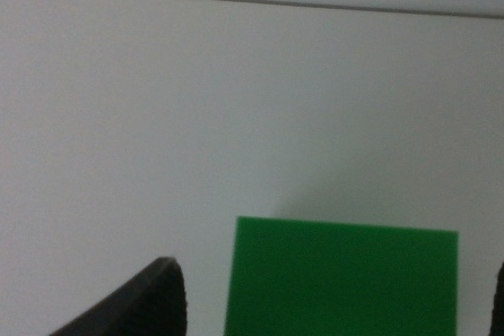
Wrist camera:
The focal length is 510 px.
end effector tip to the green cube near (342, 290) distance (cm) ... 0.3
